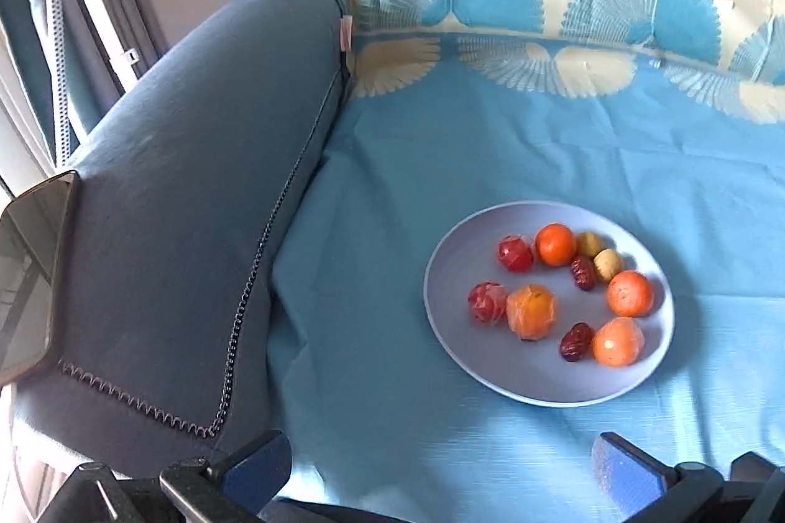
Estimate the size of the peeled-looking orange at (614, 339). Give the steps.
True size ≈ 3.5 cm
Opposite edges: (606, 322), (628, 366)
Size in pixels = sqrt((628 - 606)^2 + (366 - 322)^2) = 49 px
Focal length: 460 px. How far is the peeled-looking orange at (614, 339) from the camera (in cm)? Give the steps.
Depth = focal length * true size / size in pixels = 460 * 3.5 / 49 = 32.9 cm
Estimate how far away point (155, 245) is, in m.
0.249
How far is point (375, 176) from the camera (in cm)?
45.8
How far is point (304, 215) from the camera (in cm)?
42.2
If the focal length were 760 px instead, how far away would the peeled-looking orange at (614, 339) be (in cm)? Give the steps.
Depth = focal length * true size / size in pixels = 760 * 3.5 / 49 = 54.3 cm
